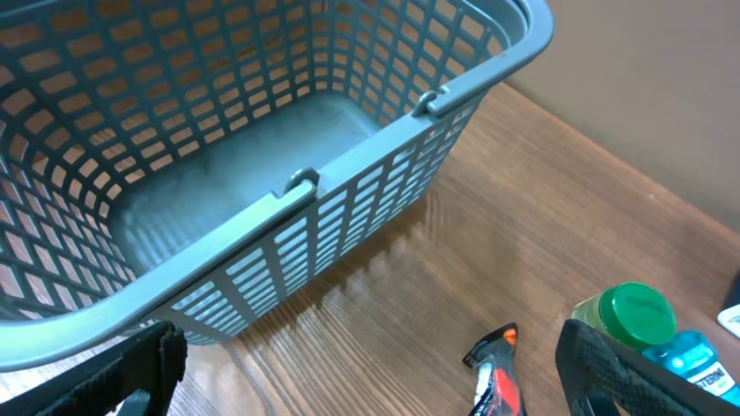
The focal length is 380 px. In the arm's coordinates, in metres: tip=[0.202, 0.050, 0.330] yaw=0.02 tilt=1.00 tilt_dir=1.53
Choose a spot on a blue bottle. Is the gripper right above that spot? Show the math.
Blue bottle: at (685, 356)
Where the gripper would land: (333, 409)
Offset right in the image ≈ 0.335 m
Offset up in the image ≈ 0.045 m
Image right, in the arm's axes = (cos(yaw), sin(yaw)) = (cos(0.02), sin(0.02)) = (1.000, 0.020)
Image up, in the arm's axes = (-sin(yaw), cos(yaw)) = (-0.020, 1.000)
Move = offset right · image right + offset up · image up = 0.335 · (1.000, 0.020) + 0.045 · (-0.020, 1.000) = (0.334, 0.052) m
New position = tip + move = (0.202, 0.050) + (0.334, 0.052) = (0.536, 0.102) m
Distance to move = √(0.334² + 0.052²) = 0.338 m
Lined up (within 0.02 m)? 0.338 ≥ 0.02, so no
